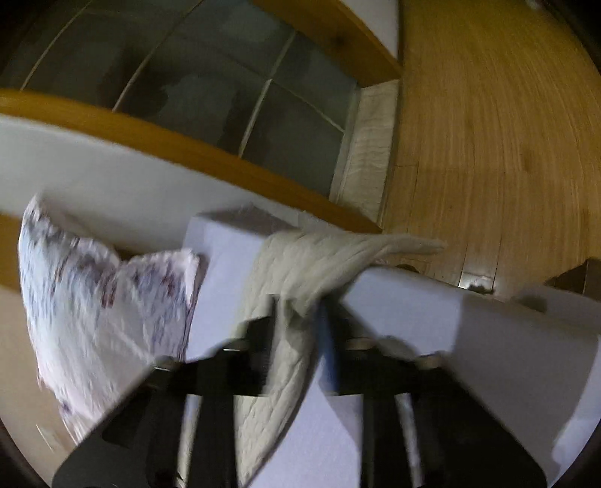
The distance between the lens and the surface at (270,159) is 0.77 m.
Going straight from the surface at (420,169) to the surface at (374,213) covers 0.26 m.
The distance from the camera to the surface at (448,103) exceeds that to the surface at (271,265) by 0.53 m.
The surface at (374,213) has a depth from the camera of 0.85 m.
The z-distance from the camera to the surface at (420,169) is 0.77 m.
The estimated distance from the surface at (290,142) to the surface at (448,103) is 0.71 m.
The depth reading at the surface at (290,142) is 0.81 m.
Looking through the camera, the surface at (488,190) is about 0.56 m away.
